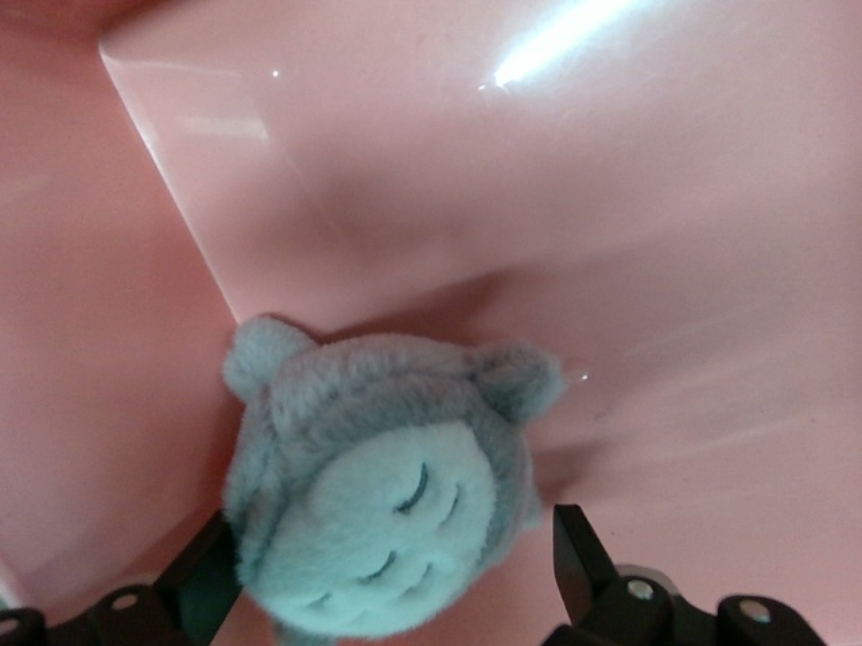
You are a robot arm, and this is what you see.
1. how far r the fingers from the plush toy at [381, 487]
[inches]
1.8
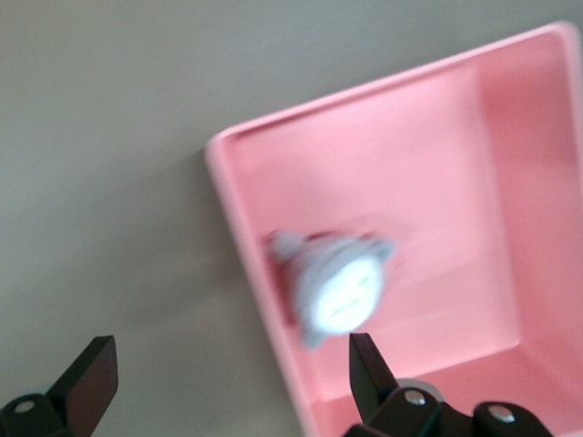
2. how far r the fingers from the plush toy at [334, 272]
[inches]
6.7
